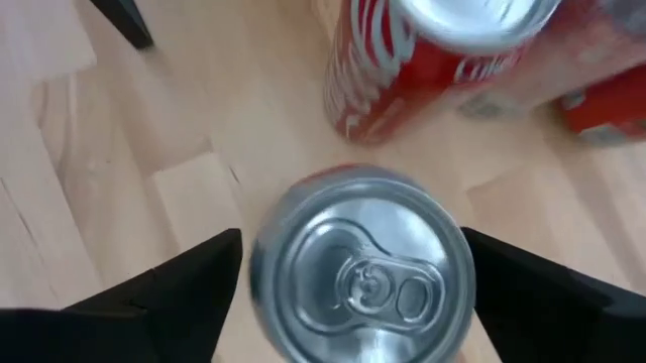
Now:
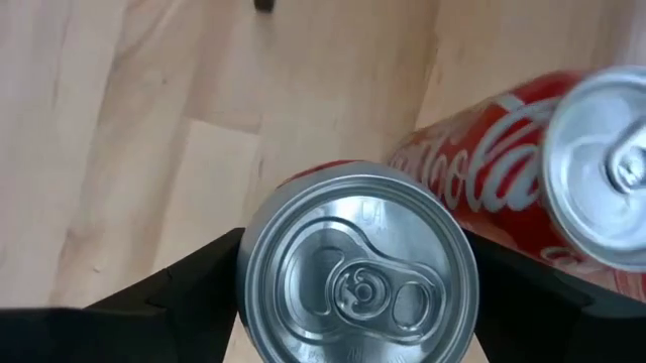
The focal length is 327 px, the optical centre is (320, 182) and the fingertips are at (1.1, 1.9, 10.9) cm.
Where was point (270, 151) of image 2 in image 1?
[232, 157]
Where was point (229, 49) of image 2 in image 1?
[141, 99]
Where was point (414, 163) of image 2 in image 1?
[334, 85]
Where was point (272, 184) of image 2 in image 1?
[255, 186]
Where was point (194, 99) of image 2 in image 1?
[142, 157]
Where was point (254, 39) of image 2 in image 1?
[154, 77]
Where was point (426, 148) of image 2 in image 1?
[333, 67]
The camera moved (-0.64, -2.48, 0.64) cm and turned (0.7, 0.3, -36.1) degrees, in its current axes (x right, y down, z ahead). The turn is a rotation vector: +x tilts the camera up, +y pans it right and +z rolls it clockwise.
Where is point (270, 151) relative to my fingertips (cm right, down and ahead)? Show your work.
In image 1: (232, 157)
Lens distortion: small
With the camera's turn undone = (232, 157) rotated by (-0.7, -0.3, 36.1) degrees = (261, 113)
Disparity in y = 113 - 151 = -38 px
Pixels from centre = 113 - 182 = -69 px
Depth = (focal length * move down - pixels from centre * move ahead) / disparity = (327 * (-2.48) - (-69) * 0.64) / (-38) = (-810.96 - (-44.16)) / (-38) = -766.8 / (-38) = 20.2 cm
Right of the camera = (x - centre x) * depth / focal length = (270 - 320) * 20.2 / 327 = -3.1 cm
Down from the camera = (y - centre y) * depth / focal length = (151 - 182) * 20.2 / 327 = -1.9 cm
From the fingertips = (right, down, depth) - fingertips = (-3.1, -1.9, 20.2) - (1.1, 1.9, 10.9) = (-4.2, -3.8, 9.3) cm
If I closed now, would that point be between the fingertips? no
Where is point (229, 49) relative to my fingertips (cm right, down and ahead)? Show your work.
In image 1: (141, 99)
Lens distortion: small
With the camera's turn undone = (141, 99) rotated by (-0.7, -0.3, 36.1) degrees = (222, 13)
Disparity in y = 13 - 49 = -36 px
Pixels from centre = 13 - 182 = -169 px
Depth = (focal length * move down - pixels from centre * move ahead) / disparity = (327 * (-2.48) - (-169) * 0.64) / (-36) = (-810.96 - (-108.16)) / (-36) = -702.8 / (-36) = 19.5 cm
Right of the camera = (x - centre x) * depth / focal length = (229 - 320) * 19.5 / 327 = -5.4 cm
Down from the camera = (y - centre y) * depth / focal length = (49 - 182) * 19.5 / 327 = -7.9 cm
From the fingertips = (right, down, depth) - fingertips = (-5.4, -7.9, 19.5) - (1.1, 1.9, 10.9) = (-6.5, -9.8, 8.6) cm
If I closed now, would that point be between the fingertips? no
